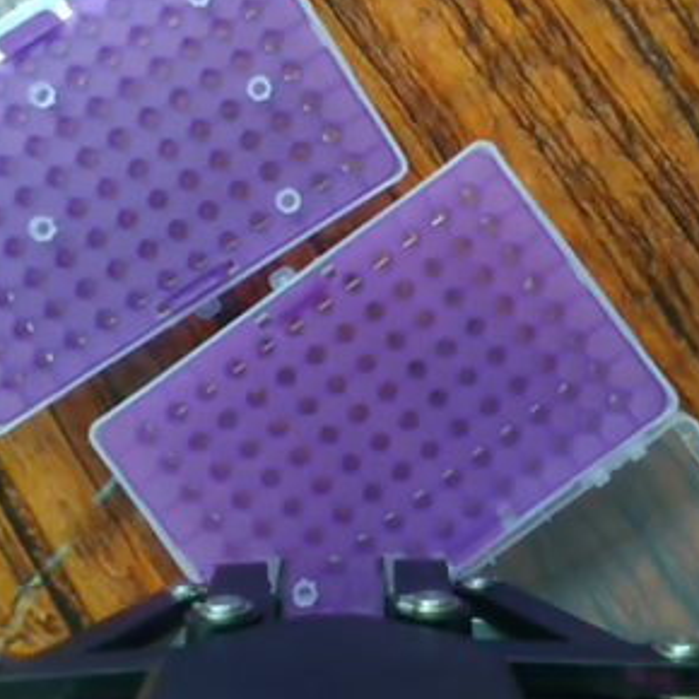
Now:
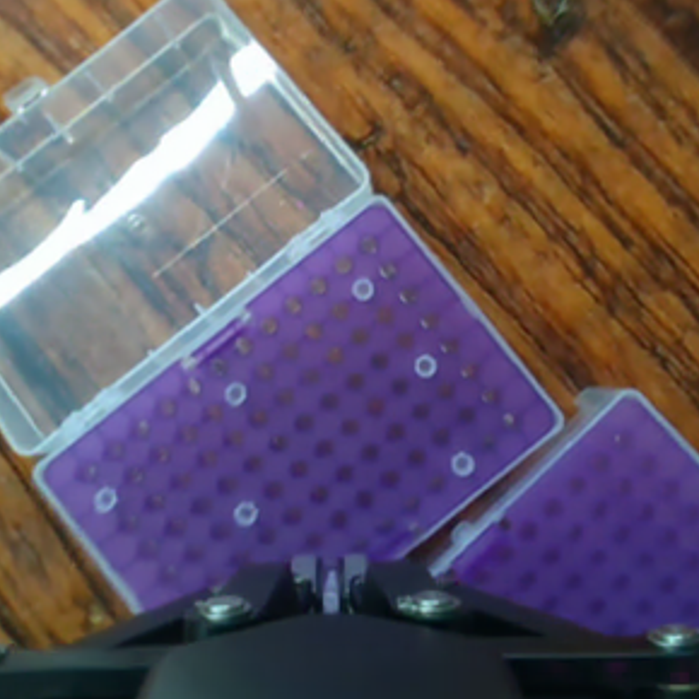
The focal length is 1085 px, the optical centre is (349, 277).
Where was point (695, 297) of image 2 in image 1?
[585, 77]
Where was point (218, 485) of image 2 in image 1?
[15, 195]
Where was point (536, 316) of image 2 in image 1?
[410, 81]
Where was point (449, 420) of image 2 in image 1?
[280, 153]
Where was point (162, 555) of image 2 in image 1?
out of view
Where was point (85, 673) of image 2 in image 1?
on the gripper
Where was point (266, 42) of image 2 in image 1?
out of view
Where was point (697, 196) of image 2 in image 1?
out of view
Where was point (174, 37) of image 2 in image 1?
out of view
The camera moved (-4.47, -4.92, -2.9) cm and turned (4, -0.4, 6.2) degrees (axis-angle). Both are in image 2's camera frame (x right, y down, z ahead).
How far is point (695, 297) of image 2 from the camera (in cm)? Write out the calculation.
Match in image 1: (585, 77)
Lens distortion: small
With the camera's turn undone = (585, 77) rotated by (-4, 0.4, -6.2) degrees = (572, 130)
Shift in y = 130 - 297 = -167 px
Pixels from centre = 130 - 277 = -147 px
Depth = (focal length * move down - pixels from centre * move ahead) / shift = (1085 * (-4.92) - (-147) * (-2.9)) / (-167) = (-5338.2 - 426.3) / (-167) = -5764.5 / (-167) = 34.5 cm
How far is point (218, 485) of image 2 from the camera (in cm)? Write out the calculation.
Match in image 1: (15, 195)
Lens distortion: small
With the camera's turn undone = (15, 195) rotated by (-4, 0.4, -6.2) degrees = (21, 307)
Shift in x = 21 - 218 = -197 px
Pixels from centre = 21 - 349 = -328 px
Depth = (focal length * move right - pixels from centre * move ahead) / shift = (1085 * (-4.47) - (-328) * (-2.9)) / (-197) = (-4849.95 - 951.2) / (-197) = -5801.15 / (-197) = 29.4 cm
